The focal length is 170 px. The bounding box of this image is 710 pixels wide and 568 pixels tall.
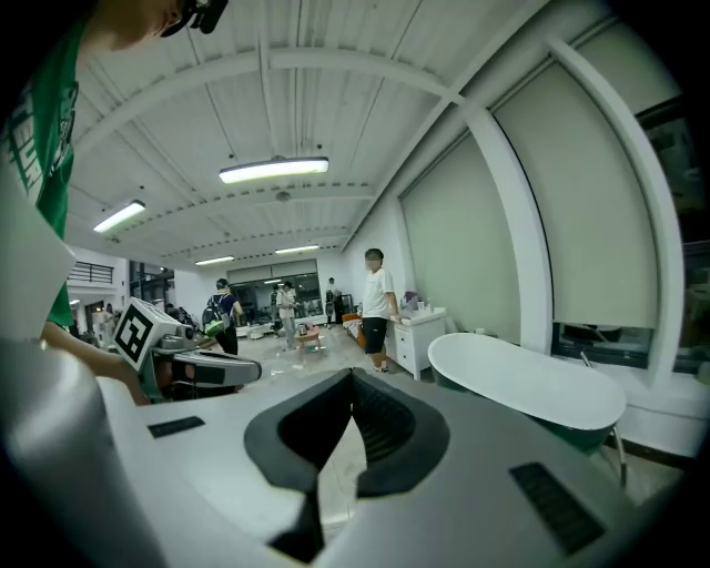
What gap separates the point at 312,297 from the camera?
4.88 m

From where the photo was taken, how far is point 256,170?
4.491ft

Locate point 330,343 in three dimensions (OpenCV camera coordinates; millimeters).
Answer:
(-551, 1289, 3709)

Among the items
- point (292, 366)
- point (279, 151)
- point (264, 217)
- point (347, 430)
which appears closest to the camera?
point (347, 430)

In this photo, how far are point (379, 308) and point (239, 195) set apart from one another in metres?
2.65

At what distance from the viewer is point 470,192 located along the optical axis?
1.32m

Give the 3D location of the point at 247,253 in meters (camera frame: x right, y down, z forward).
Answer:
(-3.052, -0.968, 4.310)

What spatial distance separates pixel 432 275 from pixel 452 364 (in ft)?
4.12

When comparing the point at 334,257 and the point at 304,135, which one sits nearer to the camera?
the point at 304,135

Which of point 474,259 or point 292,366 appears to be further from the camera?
point 292,366

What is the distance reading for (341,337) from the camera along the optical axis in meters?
4.00

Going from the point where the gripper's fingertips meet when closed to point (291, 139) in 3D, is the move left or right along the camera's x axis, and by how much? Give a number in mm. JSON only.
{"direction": "left", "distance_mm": 667}

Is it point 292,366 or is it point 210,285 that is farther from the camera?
point 210,285

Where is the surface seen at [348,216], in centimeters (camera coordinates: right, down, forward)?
(-12.4, -166.4, 379.3)

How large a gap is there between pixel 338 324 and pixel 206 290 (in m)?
4.33

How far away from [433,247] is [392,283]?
29.71 inches

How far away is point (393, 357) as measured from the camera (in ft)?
6.79

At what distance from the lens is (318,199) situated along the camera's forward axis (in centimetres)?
243.2

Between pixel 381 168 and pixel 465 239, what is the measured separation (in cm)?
159.1

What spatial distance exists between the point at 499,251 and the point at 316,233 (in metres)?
4.03

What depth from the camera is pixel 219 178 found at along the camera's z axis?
1598 mm

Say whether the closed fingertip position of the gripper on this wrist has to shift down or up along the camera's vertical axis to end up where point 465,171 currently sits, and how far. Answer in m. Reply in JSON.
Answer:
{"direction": "up", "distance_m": 1.215}

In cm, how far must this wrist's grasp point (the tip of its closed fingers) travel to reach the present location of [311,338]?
313.1

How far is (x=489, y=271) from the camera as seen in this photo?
1.30m

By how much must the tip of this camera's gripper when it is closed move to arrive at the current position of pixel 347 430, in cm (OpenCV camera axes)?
(-4.6, 115.0, 104.1)

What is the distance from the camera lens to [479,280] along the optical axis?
4.658 feet

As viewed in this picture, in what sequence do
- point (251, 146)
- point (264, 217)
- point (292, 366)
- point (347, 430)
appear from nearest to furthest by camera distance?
1. point (347, 430)
2. point (251, 146)
3. point (292, 366)
4. point (264, 217)
